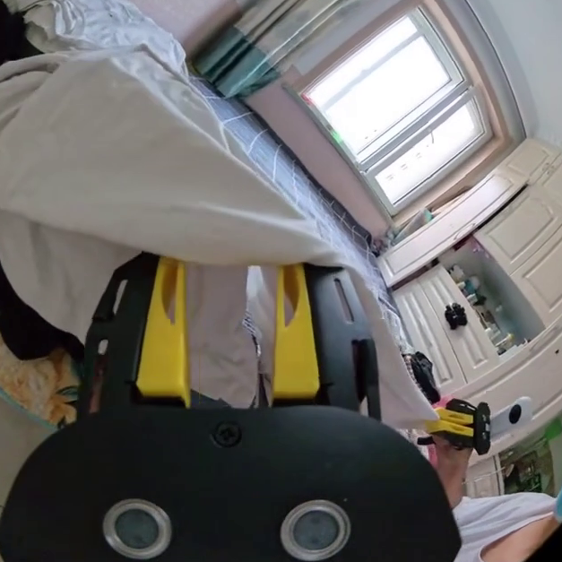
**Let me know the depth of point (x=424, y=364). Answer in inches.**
About 55.6 in.

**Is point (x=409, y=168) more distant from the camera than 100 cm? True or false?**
True

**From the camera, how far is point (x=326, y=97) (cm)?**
207.2 cm from the camera.

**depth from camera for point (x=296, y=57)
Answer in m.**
It's roughly 1.505 m from the lens.

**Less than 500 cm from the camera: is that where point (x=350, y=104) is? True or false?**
True

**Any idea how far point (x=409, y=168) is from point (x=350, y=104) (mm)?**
Best guess: 925 mm.

